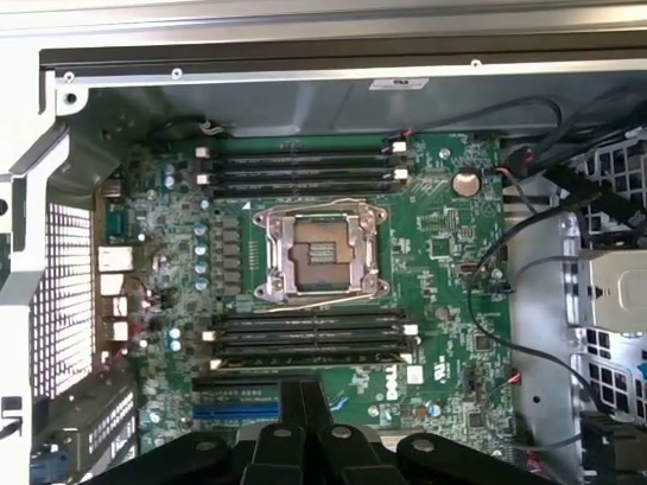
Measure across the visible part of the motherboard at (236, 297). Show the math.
True span ≈ 27.1 cm
Endpoints: (105, 299), (466, 295)
Span in pixels = √((466 − 105)² + (299 − 295)²) = 361 px
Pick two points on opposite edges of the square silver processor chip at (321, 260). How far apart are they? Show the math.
True span ≈ 7.0 cm
Endpoints: (317, 204), (324, 296)
Span in pixels = √((324 − 317)² + (296 − 204)²) = 92 px
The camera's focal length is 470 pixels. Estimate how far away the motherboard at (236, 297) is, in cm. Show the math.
Distance from the camera = focal length × true span / span in pixels = 470 × 27.1 / 361 = 35.3 cm
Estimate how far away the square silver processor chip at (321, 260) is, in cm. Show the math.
Distance from the camera = focal length × true span / span in pixels = 470 × 7.0 / 92 = 35.8 cm
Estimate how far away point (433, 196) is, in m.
0.36
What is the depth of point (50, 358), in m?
0.26
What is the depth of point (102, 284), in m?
0.33
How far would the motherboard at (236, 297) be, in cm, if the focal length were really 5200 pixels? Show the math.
Distance from the camera = focal length × true span / span in pixels = 5200 × 27.1 / 361 = 390.4 cm
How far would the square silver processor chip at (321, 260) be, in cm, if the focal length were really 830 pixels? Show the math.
Distance from the camera = focal length × true span / span in pixels = 830 × 7.0 / 92 = 63.2 cm
